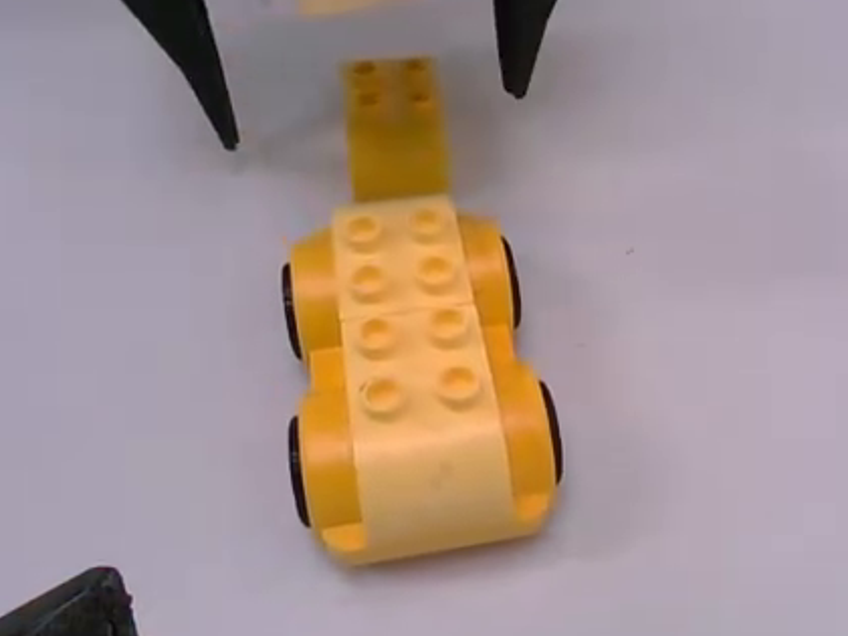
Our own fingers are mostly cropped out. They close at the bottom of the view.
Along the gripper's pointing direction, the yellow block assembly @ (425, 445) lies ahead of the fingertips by 67 millimeters.
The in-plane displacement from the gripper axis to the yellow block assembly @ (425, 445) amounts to 20 millimeters to the left and 24 millimeters down.
